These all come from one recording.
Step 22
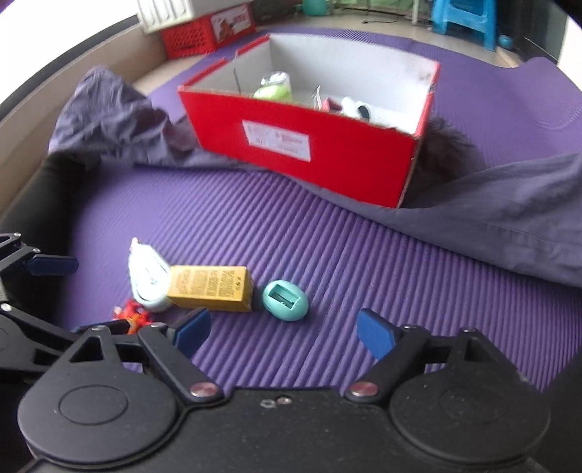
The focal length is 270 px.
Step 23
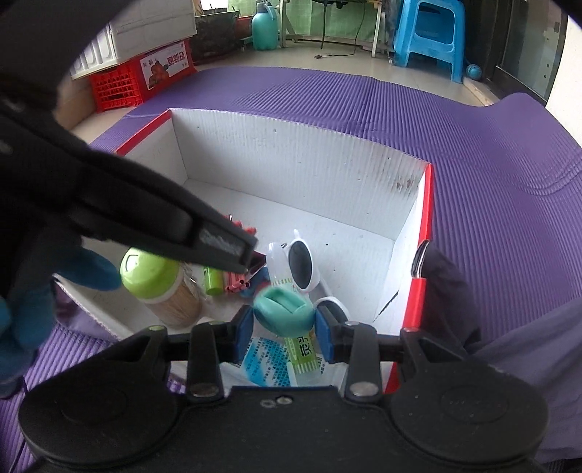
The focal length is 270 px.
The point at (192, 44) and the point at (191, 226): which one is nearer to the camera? the point at (191, 226)
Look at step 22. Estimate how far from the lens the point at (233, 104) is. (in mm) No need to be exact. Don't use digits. two hundred forty-six millimetres
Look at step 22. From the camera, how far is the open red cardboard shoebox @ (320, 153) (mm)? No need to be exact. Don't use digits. two hundred forty-eight millimetres
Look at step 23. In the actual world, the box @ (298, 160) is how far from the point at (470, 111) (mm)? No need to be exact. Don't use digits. seven hundred twenty-six millimetres
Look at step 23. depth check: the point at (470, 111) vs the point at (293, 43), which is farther the point at (293, 43)
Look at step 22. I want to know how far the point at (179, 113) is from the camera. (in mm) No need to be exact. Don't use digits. four hundred fifty-nine millimetres
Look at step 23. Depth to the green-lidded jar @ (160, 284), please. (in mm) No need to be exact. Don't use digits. one hundred sixty-nine millimetres
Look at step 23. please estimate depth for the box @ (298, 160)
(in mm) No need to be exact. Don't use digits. two hundred forty-nine millimetres
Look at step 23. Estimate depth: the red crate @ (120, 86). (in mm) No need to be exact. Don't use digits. five hundred ninety-nine millimetres
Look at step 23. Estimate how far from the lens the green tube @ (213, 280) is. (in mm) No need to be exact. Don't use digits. two hundred twenty-five millimetres
